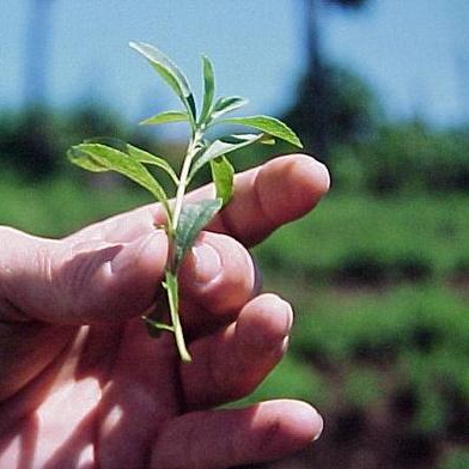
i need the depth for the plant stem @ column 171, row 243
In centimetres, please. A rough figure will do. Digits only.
52

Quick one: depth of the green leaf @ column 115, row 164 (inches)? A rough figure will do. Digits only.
20

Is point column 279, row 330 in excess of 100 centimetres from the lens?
No.

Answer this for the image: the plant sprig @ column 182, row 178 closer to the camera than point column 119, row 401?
Yes.

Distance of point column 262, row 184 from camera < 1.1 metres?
Yes.

